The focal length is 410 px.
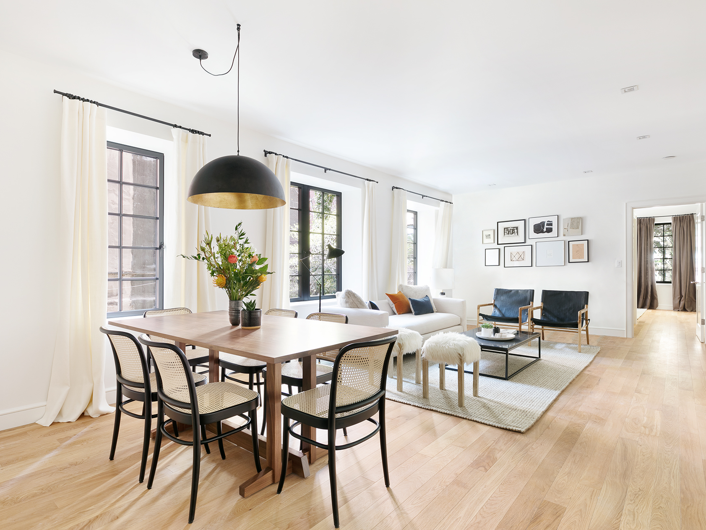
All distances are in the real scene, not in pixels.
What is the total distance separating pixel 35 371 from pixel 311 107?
3.12m

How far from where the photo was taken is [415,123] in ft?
13.7

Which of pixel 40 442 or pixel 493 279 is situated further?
pixel 493 279

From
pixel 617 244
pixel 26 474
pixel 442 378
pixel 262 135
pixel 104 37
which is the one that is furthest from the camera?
pixel 617 244

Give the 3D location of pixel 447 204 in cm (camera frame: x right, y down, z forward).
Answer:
(181, -115, 780)

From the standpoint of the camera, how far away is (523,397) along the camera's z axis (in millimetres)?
3538

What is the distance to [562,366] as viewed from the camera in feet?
15.1

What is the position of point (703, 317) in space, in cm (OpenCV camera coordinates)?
(531, 80, 621)

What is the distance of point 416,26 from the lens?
251cm

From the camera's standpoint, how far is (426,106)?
3748mm

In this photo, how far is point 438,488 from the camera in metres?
2.13

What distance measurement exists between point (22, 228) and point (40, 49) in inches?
49.8

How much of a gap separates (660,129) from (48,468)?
6.07 m

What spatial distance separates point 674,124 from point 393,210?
3544 mm

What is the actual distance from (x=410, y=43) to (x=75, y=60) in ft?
8.00

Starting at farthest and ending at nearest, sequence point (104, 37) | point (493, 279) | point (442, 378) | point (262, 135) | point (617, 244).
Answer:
point (493, 279) → point (617, 244) → point (262, 135) → point (442, 378) → point (104, 37)

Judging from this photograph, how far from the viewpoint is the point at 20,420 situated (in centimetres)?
291

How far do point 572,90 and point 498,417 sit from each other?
8.99ft

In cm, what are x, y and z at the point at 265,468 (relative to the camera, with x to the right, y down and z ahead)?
(-46, 107, 212)

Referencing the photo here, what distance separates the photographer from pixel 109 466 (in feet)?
7.61

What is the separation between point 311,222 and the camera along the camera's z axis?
566 cm

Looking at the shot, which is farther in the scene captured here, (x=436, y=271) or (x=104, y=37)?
(x=436, y=271)

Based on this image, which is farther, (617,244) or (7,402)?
(617,244)
